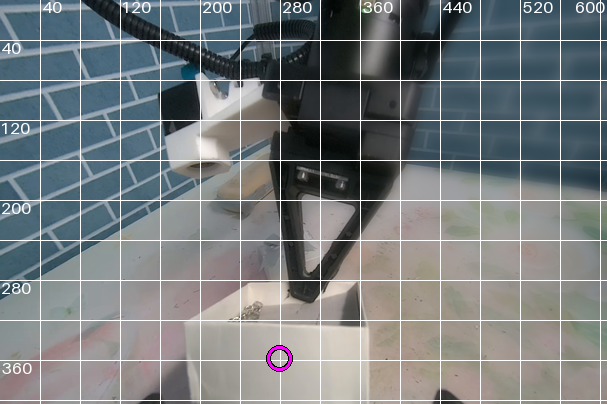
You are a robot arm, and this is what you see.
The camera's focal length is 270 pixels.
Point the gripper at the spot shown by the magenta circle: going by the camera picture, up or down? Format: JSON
{"estimate": "up"}
